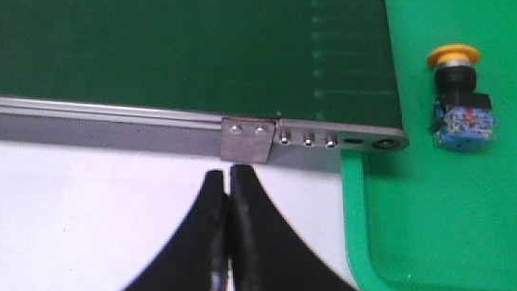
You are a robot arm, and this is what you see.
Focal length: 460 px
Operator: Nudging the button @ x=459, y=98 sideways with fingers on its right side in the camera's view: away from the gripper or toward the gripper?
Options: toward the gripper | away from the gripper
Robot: toward the gripper
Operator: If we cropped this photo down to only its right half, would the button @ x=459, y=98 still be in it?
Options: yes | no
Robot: yes
